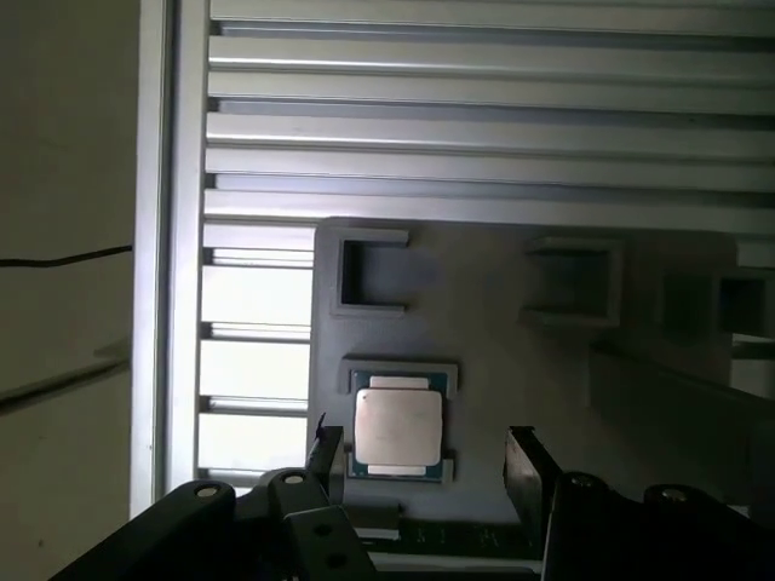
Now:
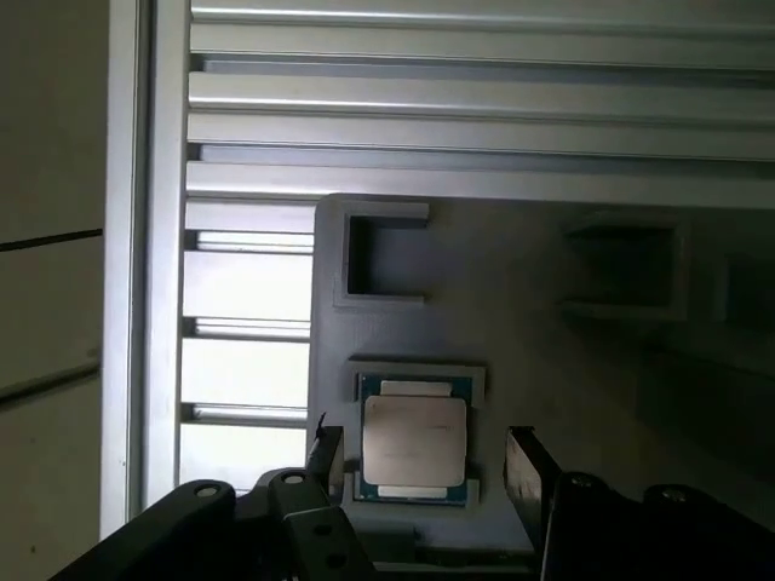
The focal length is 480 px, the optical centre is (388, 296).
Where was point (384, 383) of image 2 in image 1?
[373, 378]
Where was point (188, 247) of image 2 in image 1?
[205, 262]
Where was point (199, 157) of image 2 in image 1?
[215, 186]
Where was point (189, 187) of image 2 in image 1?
[206, 210]
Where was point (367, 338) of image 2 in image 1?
[358, 340]
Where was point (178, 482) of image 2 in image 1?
[196, 465]
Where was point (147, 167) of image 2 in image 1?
[170, 193]
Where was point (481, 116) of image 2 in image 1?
[456, 151]
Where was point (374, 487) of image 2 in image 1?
[365, 466]
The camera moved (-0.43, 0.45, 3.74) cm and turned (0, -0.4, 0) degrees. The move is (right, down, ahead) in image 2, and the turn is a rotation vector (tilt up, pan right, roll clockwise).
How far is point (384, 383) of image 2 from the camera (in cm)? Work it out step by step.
Match in image 1: (373, 378)
Lens distortion: small
With the camera's turn undone = (373, 378) rotated by (0, 0.4, 0) degrees = (376, 378)
Shift in x = 376 - 384 = -8 px, too small to triangulate
Depth by eye ≈ 19.7 cm
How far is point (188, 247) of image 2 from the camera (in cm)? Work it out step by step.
Match in image 1: (205, 262)
Lens distortion: small
With the camera's turn undone = (205, 262) rotated by (0, 0.4, 0) degrees = (209, 262)
Shift in x = 209 - 188 = 21 px
Pixels from centre = 209 - 388 = -179 px
Depth = (focal length · move right - pixels from centre · move ahead) / shift = (480 · (-0.43) - (-179) · 3.74) / 21 = (-206.4 - (-669.46)) / 21 = 463.06 / 21 = 22.1 cm
